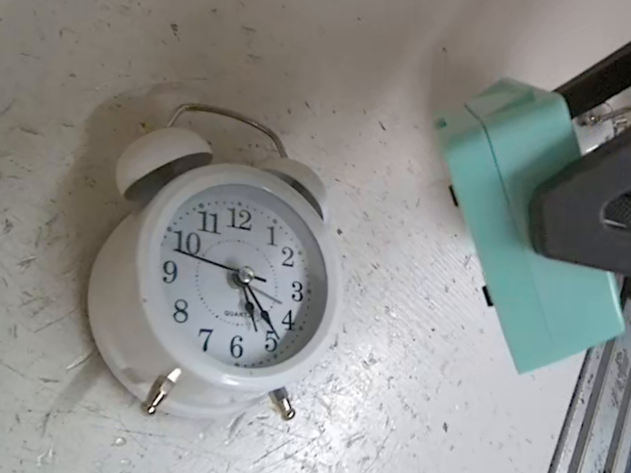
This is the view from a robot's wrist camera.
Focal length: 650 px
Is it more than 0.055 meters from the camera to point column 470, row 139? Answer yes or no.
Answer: Yes.
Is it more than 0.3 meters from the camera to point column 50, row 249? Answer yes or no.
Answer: No.
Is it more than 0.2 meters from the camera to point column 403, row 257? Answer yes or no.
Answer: Yes.
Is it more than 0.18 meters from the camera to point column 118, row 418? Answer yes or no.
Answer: Yes.
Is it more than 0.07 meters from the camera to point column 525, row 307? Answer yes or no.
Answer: Yes.
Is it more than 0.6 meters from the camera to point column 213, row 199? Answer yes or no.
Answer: No.
